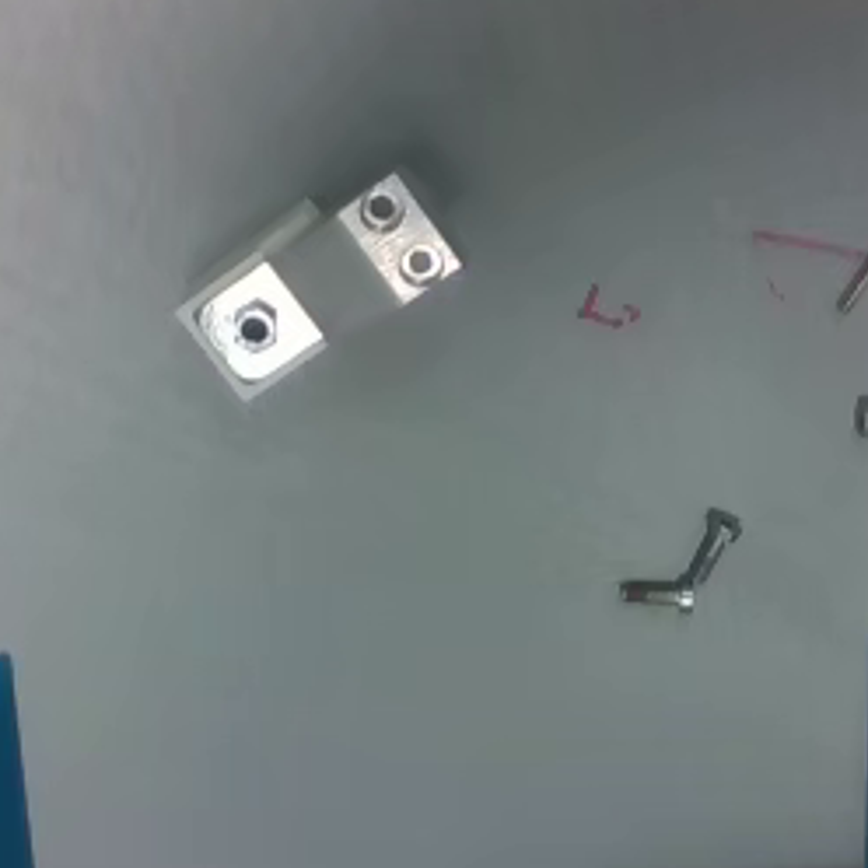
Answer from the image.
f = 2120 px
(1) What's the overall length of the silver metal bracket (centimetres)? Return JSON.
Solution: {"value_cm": 4.9}
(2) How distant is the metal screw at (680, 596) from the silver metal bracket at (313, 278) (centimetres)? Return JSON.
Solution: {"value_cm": 10.5}
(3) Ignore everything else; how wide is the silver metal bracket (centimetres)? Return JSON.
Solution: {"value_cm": 2.3}
